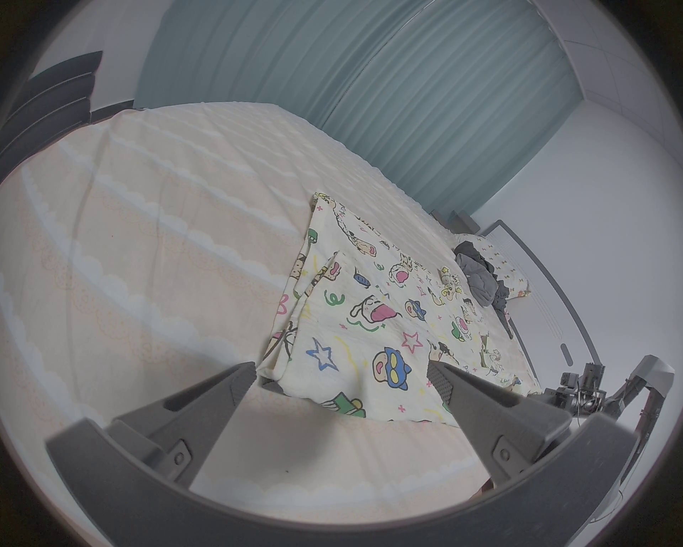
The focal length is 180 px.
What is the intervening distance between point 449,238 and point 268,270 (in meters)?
1.302

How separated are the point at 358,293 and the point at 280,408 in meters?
0.122

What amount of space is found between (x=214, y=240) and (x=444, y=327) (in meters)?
0.364

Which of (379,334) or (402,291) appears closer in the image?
(379,334)

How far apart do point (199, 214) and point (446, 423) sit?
0.348 m

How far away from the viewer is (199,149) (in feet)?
0.669

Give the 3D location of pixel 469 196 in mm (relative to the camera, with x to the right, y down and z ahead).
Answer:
(1314, -781, 1547)

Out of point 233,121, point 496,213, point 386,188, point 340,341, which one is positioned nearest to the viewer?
point 340,341

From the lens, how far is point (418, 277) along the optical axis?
0.357 meters

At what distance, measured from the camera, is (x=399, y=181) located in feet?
4.645

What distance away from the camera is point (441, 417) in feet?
0.512

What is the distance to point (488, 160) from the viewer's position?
4.033 ft

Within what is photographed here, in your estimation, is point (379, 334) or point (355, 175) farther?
point (355, 175)

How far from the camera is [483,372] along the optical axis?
0.275m

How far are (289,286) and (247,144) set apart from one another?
1.110ft

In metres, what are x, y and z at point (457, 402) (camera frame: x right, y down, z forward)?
(0.052, 0.057, 0.063)

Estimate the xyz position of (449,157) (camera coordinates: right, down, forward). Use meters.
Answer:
(0.920, -0.975, 1.251)

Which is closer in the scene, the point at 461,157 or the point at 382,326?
the point at 382,326

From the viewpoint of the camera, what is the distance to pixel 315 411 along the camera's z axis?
10.5cm

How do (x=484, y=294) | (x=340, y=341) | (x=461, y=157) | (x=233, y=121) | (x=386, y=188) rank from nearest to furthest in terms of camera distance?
(x=340, y=341) < (x=233, y=121) < (x=484, y=294) < (x=386, y=188) < (x=461, y=157)

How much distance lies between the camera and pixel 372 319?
0.179 m

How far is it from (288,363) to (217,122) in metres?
0.506

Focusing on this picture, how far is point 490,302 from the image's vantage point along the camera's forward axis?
620mm
